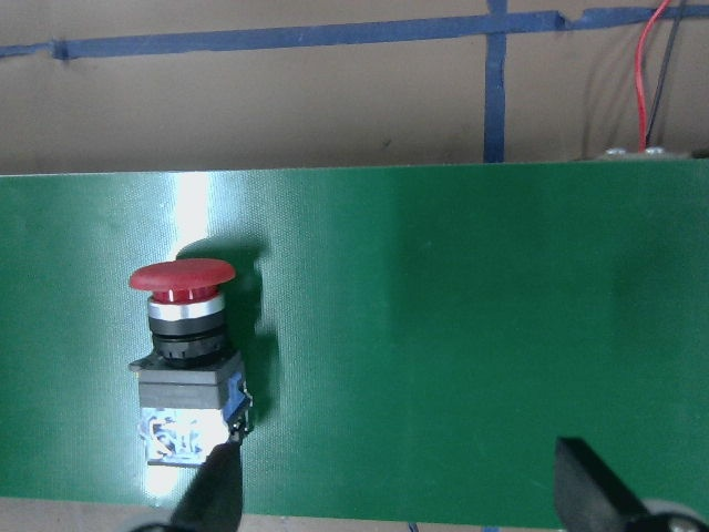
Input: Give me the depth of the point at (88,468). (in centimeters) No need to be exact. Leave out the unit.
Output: 24
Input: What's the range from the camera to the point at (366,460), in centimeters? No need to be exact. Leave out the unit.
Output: 22
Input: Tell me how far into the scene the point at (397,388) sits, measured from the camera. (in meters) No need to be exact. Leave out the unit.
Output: 0.22
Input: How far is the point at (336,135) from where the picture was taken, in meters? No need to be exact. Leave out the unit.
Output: 0.28
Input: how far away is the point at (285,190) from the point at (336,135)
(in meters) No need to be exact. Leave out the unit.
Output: 0.08
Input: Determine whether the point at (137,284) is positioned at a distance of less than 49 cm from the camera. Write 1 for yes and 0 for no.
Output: 1
